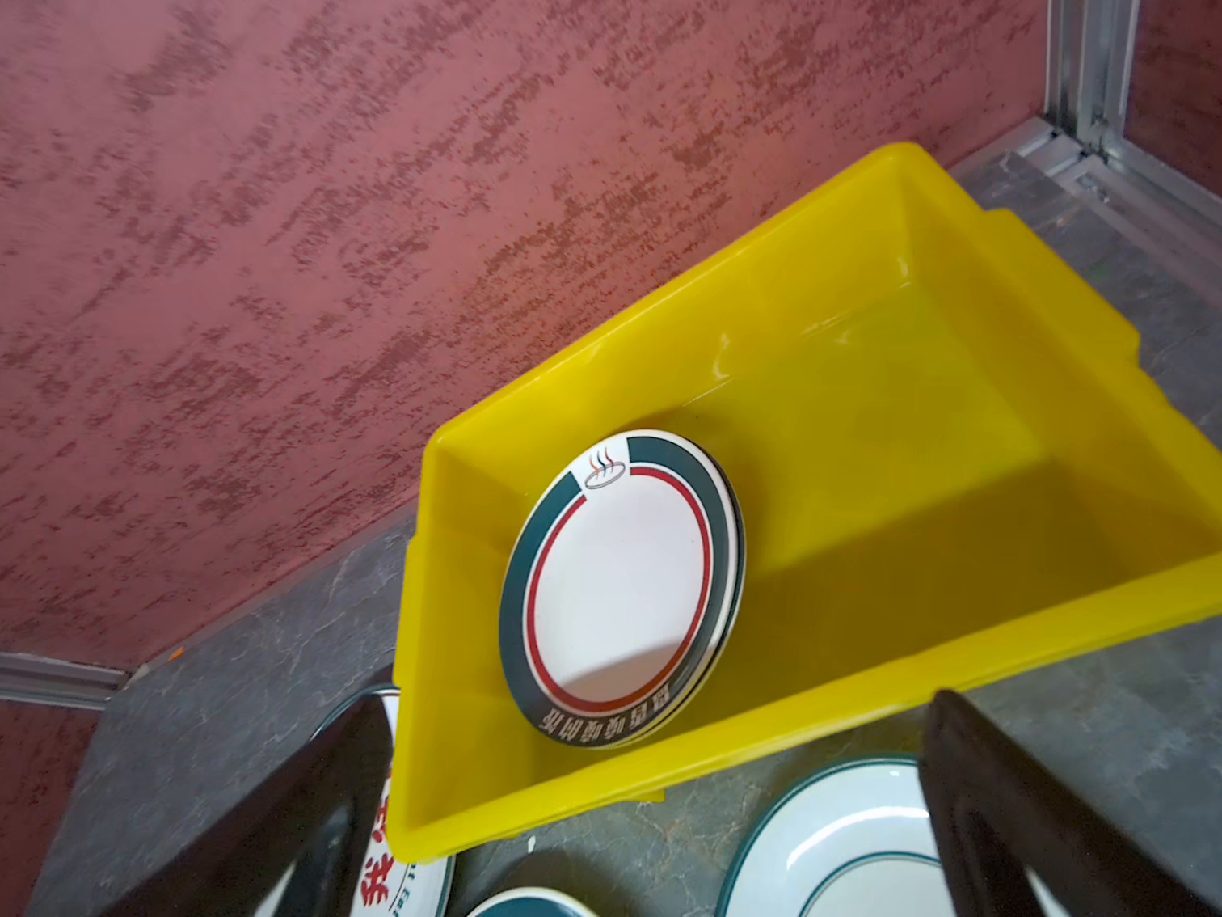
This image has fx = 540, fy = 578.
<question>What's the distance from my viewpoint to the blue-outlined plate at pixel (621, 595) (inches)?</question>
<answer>13.6 in</answer>
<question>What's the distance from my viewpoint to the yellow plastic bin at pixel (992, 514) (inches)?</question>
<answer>10.8 in</answer>
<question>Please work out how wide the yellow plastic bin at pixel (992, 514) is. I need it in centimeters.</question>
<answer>23.9 cm</answer>
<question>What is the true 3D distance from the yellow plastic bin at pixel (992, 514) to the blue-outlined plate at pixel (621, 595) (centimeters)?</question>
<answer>21.3 cm</answer>
